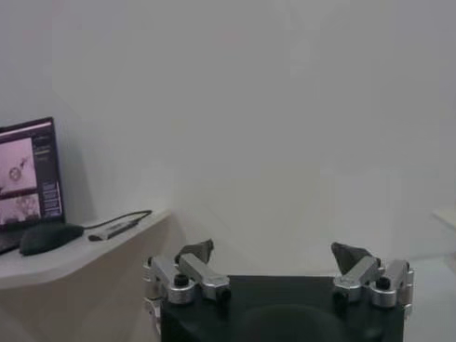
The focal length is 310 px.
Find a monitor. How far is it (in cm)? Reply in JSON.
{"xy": [11, 171], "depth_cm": 68.8}
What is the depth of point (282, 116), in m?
0.665
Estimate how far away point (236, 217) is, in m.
0.701
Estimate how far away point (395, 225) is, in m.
0.656
